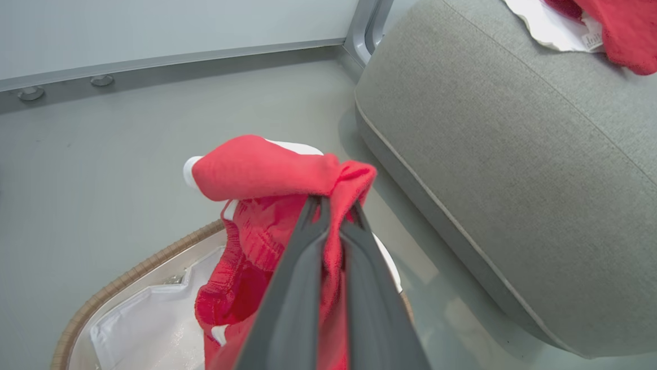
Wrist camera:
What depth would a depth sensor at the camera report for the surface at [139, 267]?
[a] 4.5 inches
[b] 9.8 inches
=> [b]
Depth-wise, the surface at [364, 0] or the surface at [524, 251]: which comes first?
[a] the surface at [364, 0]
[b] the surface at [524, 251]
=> [b]
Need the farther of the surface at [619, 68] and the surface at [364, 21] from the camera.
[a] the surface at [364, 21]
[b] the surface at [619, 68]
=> [a]
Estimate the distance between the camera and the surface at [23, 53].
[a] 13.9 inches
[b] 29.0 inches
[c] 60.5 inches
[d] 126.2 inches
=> [a]
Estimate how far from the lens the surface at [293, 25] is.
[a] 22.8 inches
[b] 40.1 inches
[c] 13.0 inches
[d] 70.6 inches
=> [a]
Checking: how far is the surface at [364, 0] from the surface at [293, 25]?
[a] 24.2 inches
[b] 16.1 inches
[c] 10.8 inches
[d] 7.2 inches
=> [d]
